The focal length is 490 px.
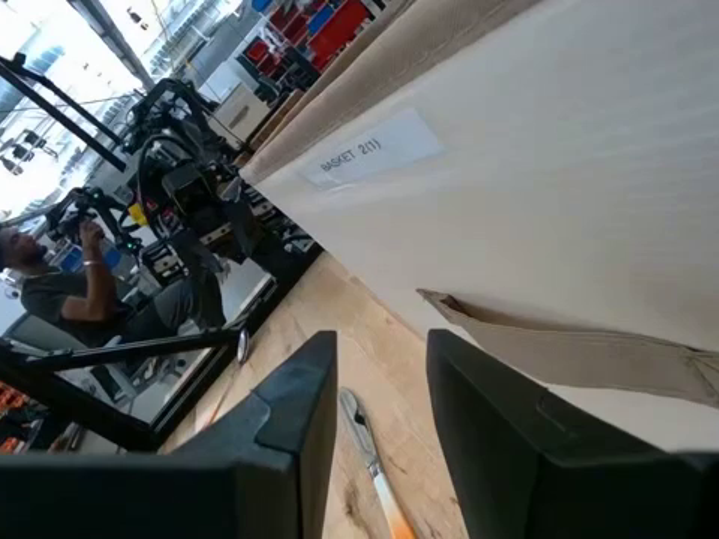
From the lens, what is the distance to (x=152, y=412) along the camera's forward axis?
79.3 centimetres

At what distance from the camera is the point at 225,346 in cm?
77.6

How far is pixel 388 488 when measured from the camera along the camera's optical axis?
1.104 feet

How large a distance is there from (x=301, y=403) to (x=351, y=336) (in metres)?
0.46

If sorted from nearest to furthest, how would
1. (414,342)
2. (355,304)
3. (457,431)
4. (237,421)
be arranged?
1. (237,421)
2. (457,431)
3. (414,342)
4. (355,304)

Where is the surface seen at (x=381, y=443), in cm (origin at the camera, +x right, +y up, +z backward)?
(1.7, -13.5, -37.5)

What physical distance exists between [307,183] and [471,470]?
0.15m

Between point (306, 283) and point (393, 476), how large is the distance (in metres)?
0.41

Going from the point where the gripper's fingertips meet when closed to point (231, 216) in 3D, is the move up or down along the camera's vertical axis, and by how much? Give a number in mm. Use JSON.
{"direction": "up", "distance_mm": 83}

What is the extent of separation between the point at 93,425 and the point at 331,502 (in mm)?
516

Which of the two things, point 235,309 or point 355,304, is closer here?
point 355,304

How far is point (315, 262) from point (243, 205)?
7.43 inches

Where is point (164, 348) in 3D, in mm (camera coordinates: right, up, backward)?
(-302, -121, -737)

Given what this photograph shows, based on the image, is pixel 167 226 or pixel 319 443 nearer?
pixel 319 443

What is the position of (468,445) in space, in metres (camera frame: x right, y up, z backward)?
(0.018, -0.029, -0.081)

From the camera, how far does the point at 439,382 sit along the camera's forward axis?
94 mm

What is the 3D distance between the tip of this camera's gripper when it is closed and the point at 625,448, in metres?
0.06

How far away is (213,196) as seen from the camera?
598mm

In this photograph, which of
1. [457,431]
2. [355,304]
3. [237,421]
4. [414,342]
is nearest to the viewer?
[237,421]

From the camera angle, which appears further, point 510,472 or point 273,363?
point 273,363

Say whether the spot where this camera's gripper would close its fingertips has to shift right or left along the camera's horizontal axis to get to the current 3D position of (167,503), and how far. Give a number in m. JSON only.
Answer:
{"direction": "left", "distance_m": 0.020}

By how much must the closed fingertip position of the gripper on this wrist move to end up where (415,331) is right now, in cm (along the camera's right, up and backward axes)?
(4.3, -3.7, -32.7)

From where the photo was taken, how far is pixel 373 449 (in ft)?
1.23

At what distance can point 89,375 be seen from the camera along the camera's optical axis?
2.374ft

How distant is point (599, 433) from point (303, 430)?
0.123ft

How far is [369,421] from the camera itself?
404 mm

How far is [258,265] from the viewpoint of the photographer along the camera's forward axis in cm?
79.3
